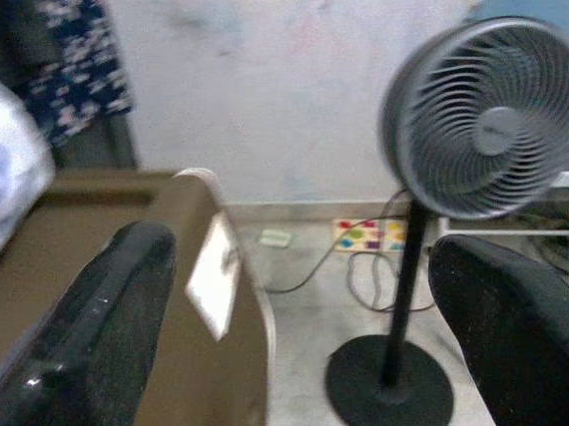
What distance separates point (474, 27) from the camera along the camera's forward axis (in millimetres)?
488

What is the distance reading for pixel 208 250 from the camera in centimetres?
30.4

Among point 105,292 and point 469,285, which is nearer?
point 105,292

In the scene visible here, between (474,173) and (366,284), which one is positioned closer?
(474,173)

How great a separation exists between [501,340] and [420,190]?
0.504m

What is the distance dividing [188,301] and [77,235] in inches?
4.30

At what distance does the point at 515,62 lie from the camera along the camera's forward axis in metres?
0.507

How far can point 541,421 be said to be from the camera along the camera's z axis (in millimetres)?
64

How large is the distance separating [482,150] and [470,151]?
0.047ft

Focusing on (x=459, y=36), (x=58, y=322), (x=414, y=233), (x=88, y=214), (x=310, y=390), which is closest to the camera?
(x=58, y=322)

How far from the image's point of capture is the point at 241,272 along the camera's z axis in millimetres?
360

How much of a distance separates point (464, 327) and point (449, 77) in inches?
19.11

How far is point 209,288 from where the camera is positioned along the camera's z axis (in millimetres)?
286

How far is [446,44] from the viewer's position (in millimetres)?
490

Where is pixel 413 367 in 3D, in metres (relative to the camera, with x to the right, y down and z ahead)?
(0.312, 0.374, 0.975)

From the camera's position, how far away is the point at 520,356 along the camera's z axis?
0.068 m

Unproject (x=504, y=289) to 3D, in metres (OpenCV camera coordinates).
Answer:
(0.039, 0.014, 0.073)

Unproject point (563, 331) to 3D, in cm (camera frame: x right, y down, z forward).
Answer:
(4.1, 1.8, 6.0)

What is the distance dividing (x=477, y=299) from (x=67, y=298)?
0.076m

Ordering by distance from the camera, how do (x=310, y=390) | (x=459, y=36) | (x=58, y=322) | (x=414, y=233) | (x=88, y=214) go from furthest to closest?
(x=310, y=390) → (x=414, y=233) → (x=459, y=36) → (x=88, y=214) → (x=58, y=322)

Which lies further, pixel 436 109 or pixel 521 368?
pixel 436 109

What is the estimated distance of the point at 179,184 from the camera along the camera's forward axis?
332mm

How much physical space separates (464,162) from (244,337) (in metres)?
0.389
